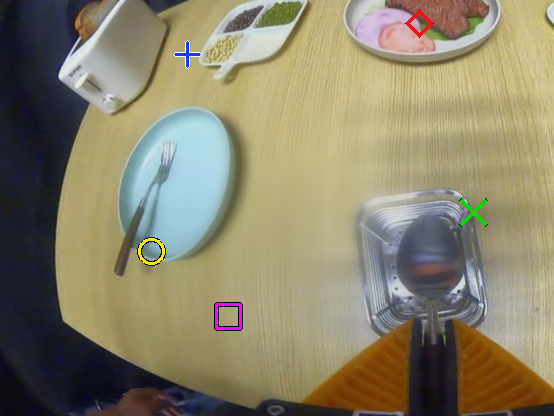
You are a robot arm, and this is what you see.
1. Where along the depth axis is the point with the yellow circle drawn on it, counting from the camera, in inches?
Approx. 16.4 inches.
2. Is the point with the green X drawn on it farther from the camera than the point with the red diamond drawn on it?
Nope.
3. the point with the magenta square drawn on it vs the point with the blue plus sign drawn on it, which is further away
The point with the blue plus sign drawn on it.
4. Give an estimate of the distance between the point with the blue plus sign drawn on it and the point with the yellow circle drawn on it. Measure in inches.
Approx. 14.9 inches.
